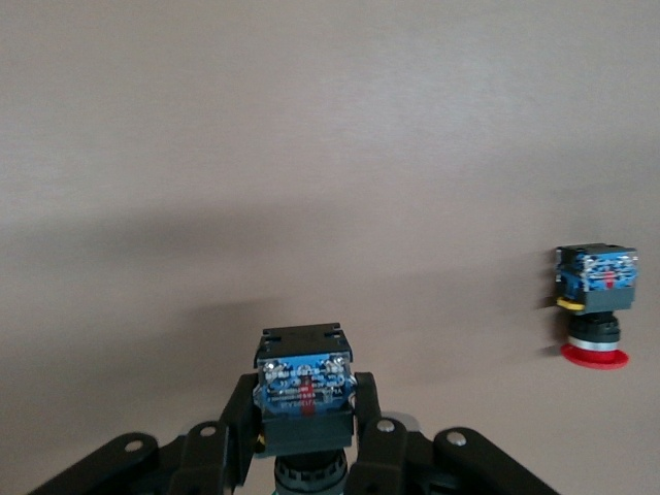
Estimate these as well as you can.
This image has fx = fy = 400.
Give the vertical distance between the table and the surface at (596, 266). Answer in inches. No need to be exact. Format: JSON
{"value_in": 1}
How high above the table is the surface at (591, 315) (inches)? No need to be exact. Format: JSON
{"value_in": 1}
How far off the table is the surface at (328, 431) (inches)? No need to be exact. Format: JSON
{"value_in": 5}
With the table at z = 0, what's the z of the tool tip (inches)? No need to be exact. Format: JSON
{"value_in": 4}
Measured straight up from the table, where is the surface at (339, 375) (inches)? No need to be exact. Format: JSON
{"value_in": 5}
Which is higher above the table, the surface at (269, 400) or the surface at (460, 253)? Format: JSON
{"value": "surface at (269, 400)"}
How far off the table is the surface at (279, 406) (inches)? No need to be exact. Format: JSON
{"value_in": 5}
